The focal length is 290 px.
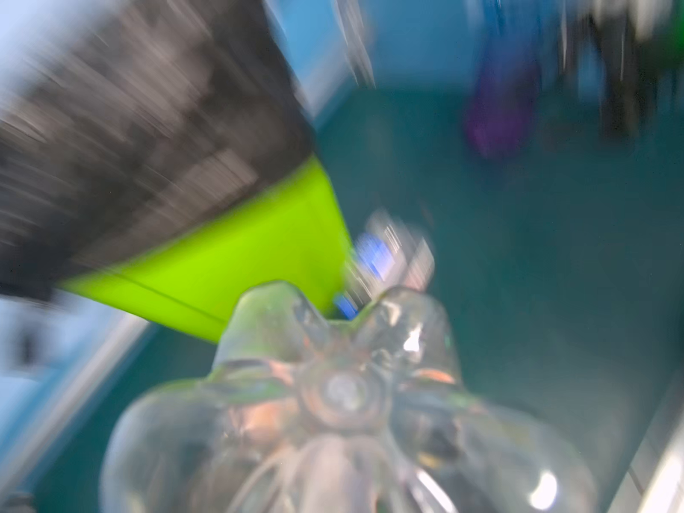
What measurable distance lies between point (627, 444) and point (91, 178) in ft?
1.701

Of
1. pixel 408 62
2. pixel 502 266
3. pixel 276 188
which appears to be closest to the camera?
pixel 276 188

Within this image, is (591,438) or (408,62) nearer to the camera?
(591,438)

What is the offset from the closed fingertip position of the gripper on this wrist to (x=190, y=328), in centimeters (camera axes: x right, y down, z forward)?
(-16.9, 2.0, 22.6)

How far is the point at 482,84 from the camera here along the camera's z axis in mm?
504

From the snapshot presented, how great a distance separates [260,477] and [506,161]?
572 millimetres

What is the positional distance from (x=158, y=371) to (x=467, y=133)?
70.9 centimetres

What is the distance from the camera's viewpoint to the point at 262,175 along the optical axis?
0.800 ft

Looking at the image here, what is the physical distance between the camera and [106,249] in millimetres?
199

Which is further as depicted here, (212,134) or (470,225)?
(470,225)

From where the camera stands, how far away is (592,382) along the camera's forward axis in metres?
0.341

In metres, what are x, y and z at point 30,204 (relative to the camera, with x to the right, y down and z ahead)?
(-0.178, -0.028, 0.151)

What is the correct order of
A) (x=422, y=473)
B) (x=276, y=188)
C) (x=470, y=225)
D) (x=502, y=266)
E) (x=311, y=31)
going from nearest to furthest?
(x=422, y=473) → (x=276, y=188) → (x=502, y=266) → (x=470, y=225) → (x=311, y=31)

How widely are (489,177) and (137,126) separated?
1.650 ft

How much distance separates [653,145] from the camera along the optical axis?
458mm

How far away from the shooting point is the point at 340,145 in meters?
0.662

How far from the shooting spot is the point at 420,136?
0.604 m

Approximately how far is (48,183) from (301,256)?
0.770 ft

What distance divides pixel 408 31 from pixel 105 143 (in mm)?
701

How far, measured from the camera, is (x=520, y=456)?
0.075 m

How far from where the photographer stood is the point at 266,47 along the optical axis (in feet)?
0.677

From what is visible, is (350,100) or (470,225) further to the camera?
(350,100)

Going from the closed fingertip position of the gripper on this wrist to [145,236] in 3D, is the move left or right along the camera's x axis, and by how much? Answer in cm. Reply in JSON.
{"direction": "left", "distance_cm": 14.5}

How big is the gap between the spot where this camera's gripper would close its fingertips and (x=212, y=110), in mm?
198

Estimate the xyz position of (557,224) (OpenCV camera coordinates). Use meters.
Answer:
(0.302, -0.040, 0.442)

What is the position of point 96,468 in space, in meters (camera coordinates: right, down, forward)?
(-0.445, 0.356, 0.451)

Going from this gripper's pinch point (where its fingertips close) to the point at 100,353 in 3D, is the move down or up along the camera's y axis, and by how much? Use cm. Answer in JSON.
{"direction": "down", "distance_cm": 10.6}
